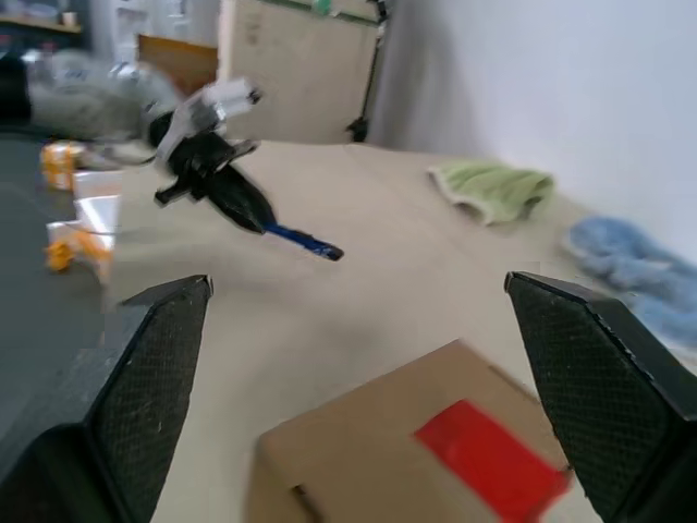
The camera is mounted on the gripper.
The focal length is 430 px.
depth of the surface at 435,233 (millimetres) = 578
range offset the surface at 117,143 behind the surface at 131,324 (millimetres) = 326
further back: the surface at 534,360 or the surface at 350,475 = surface at 350,475
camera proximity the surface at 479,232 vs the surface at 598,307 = surface at 598,307
